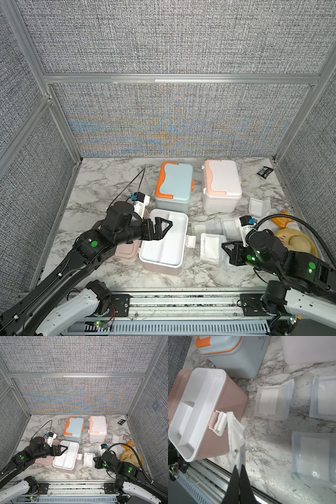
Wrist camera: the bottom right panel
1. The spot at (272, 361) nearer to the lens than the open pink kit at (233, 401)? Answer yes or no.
no
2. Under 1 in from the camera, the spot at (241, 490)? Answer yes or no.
no
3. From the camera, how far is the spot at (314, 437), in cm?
about 23.3 cm
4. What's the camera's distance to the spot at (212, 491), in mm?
about 304 mm
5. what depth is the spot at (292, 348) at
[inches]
about 8.9 in
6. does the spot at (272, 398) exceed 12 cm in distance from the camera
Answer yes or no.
yes
